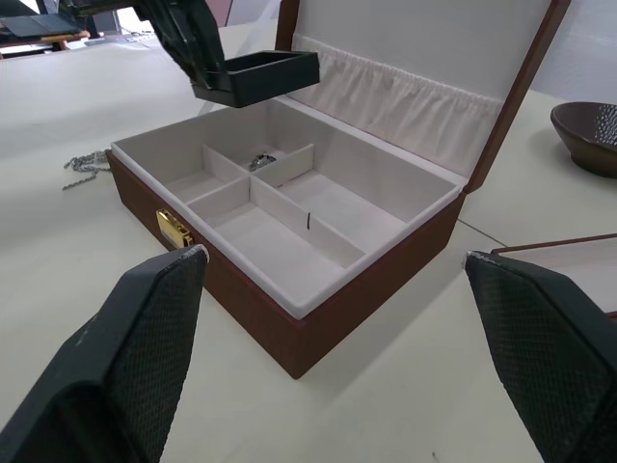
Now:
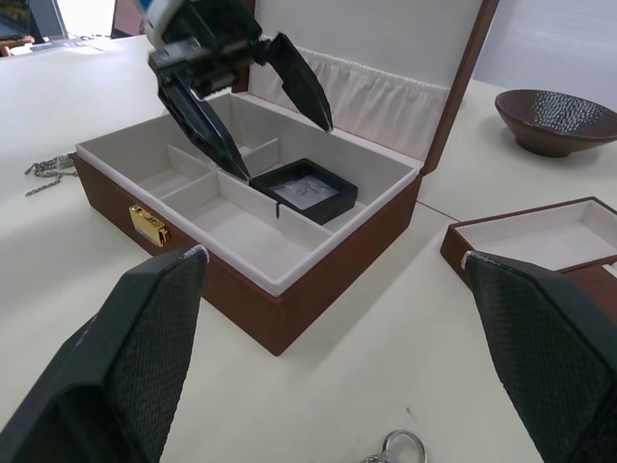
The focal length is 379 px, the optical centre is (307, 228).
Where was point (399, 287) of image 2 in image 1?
[433, 314]
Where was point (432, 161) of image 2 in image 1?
[478, 178]
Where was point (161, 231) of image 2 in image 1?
[186, 238]
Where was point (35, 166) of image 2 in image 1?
[74, 160]
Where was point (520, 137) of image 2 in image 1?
[577, 155]
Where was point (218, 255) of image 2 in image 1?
[240, 268]
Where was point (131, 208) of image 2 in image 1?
[158, 212]
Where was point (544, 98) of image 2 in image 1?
[607, 113]
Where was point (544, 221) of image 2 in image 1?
[601, 251]
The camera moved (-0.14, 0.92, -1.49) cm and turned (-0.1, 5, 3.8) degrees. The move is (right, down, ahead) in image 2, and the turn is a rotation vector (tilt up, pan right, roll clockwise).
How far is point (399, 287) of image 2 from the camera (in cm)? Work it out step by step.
Match in image 1: (433, 314)
Lens distortion: small
Corrected for the turn = (433, 314) rotated by (0.1, -5, -3.8) degrees = (402, 304)
Disparity in y = 304 - 287 = 17 px
Pixels from centre = 304 - 228 = 76 px
Depth = (focal length * move down - pixels from centre * move ahead) / disparity = (379 * 0.92 - 76 * (-1.49)) / 17 = (348.68 - (-113.24)) / 17 = 461.92 / 17 = 27.2 cm
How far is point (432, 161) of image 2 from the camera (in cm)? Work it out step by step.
Match in image 1: (478, 178)
Lens distortion: small
Corrected for the turn = (478, 178) rotated by (0.1, -5, -3.8) degrees = (436, 169)
Disparity in y = 169 - 161 = 8 px, too small to triangulate
Depth by eye ~ 29.9 cm
